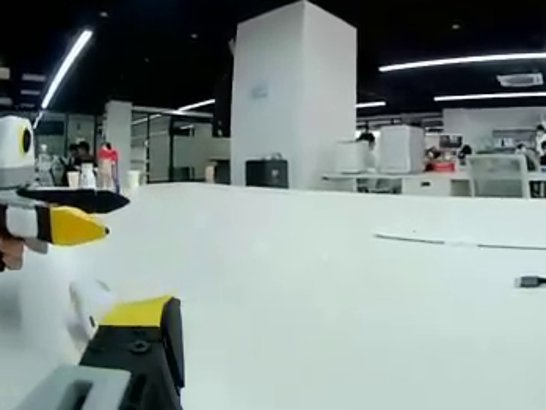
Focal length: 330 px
Of the point at (382, 79) and the point at (505, 247), which is a longer way from the camera?
A) the point at (505, 247)
B) the point at (382, 79)
B)

Identify the one closer to the camera: the point at (254, 307) or the point at (473, 124).
A) the point at (254, 307)
B) the point at (473, 124)
A)

Please tell me the depth of the point at (182, 175) as seen from the camera.
A) 6.00m
B) 1.67m
C) 2.56m
D) 3.92m
A)

Depth of the point at (338, 16) from the viewer?
A) 7.19m
B) 3.58m
B)

Depth to the point at (339, 250), please.
A) 0.48m
B) 0.28m
A)

